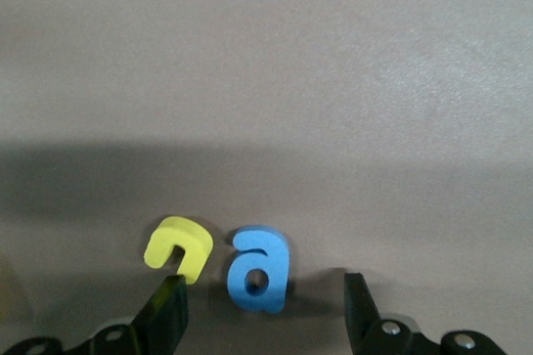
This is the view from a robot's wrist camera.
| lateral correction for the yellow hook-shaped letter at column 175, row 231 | 0.034 m to the left. |
